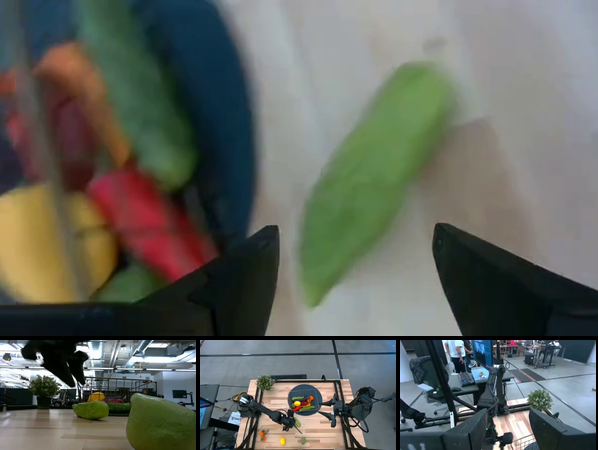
how far is the cucumber at (368, 190) in front of gripper along the direction its pointing
Round it. Use a full sentence.
Ignoring sideways offset, the cucumber at (368, 190) is ahead of the fingertips along the gripper's pointing direction by 5cm.

Is the arm lined up on the cucumber at (368, 190), give or take 2.3cm? (Y/N)
Y

